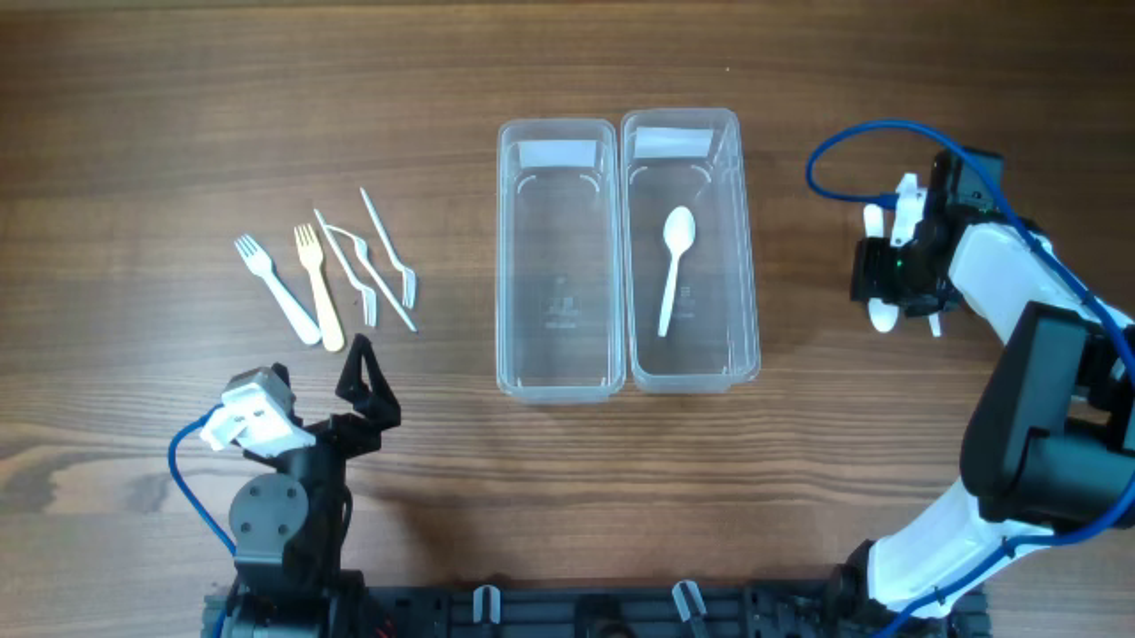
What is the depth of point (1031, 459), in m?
0.479
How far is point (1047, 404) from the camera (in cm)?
47.8
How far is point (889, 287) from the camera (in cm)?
85.3
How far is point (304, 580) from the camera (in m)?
0.603
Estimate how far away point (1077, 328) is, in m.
0.479
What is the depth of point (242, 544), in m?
0.568
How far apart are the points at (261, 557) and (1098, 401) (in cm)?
56.7
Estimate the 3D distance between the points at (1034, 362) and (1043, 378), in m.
0.011
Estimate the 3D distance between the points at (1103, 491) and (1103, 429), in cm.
4.0
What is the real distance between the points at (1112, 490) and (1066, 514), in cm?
3.0
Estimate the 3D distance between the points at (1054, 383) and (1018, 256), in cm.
15.5
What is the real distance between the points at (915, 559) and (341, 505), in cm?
46.1
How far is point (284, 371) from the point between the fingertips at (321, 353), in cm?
4.8
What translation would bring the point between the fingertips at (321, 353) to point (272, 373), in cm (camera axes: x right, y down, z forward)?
-4.7, 1.8, 0.0
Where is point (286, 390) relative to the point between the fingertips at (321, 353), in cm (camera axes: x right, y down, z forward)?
-3.7, 3.6, 1.2
